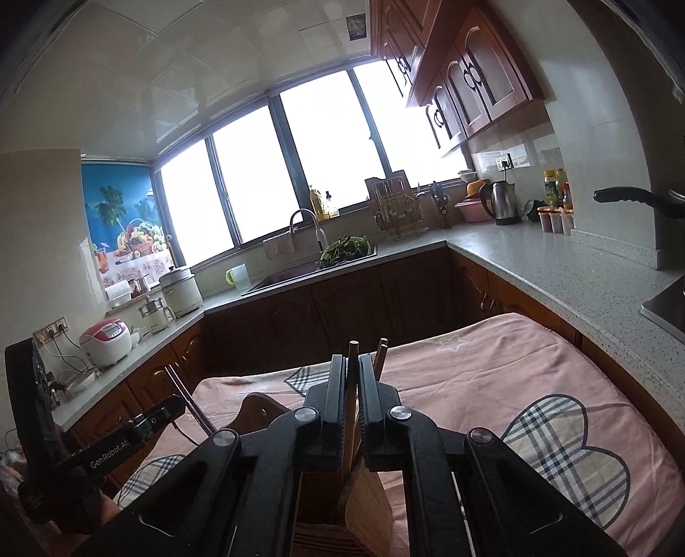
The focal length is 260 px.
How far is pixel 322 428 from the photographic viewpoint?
0.254 ft

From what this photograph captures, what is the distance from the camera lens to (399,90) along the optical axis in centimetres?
140.8

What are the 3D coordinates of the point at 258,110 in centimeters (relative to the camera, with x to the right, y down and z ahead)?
(-75.7, -154.2, 173.6)

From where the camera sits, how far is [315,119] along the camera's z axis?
1.748 m

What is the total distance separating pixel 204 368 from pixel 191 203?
5.150 ft

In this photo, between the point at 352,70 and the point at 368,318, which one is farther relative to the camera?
the point at 352,70

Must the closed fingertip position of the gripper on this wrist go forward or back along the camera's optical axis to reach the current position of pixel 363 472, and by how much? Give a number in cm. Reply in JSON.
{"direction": "forward", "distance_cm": 2.2}

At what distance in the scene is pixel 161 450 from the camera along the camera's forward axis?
0.359 metres

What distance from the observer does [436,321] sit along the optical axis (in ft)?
4.287

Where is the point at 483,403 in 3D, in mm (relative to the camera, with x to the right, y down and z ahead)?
(188, 152, 309)

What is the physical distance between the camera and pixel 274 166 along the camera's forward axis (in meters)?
1.886

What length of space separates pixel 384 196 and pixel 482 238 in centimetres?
73.1

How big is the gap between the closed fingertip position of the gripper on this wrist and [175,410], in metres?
0.163

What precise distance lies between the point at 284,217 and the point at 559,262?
189.7cm

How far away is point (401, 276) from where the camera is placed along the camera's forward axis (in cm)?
126.3

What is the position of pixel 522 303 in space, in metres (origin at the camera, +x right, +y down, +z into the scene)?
(0.431, 0.024, 0.550)

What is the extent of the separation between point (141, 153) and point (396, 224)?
7.759ft

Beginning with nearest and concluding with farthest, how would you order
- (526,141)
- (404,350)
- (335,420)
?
(335,420)
(404,350)
(526,141)

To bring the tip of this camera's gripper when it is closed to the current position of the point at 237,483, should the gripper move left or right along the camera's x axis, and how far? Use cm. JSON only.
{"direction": "left", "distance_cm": 3.4}

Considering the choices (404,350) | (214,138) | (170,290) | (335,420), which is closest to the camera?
(335,420)

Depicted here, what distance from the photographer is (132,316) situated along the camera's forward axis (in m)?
1.278

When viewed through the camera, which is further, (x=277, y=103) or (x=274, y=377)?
(x=277, y=103)

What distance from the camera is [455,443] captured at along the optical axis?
6.7 centimetres

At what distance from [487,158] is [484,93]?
0.849 metres

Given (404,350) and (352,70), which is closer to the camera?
(404,350)

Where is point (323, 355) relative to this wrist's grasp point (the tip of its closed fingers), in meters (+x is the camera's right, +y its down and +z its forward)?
(-0.137, 0.309, 1.316)

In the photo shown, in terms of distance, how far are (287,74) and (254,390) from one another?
216.6cm
